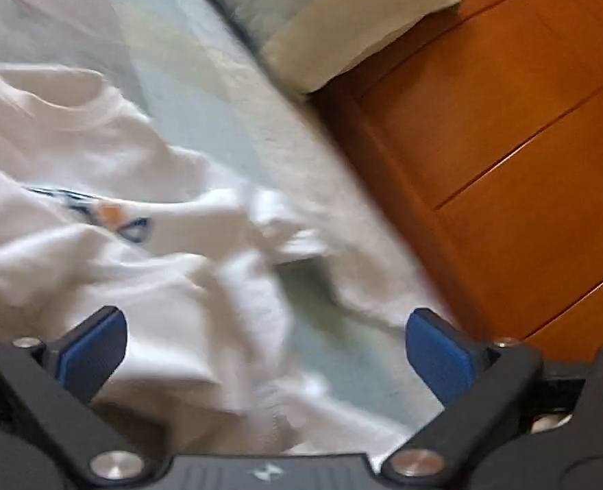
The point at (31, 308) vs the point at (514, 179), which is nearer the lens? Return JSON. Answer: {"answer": "point at (31, 308)"}
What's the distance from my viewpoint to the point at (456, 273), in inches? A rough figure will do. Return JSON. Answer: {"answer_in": 31}
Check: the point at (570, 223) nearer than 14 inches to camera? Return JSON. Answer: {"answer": false}
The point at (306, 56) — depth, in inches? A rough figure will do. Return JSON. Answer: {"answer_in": 31}
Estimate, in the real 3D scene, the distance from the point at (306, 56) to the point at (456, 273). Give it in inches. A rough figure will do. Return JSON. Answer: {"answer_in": 17}
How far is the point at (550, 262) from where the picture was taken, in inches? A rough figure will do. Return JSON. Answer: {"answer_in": 29}
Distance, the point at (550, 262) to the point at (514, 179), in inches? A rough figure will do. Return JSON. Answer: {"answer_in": 6}
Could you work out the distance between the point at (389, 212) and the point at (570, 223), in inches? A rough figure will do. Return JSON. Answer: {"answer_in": 12}
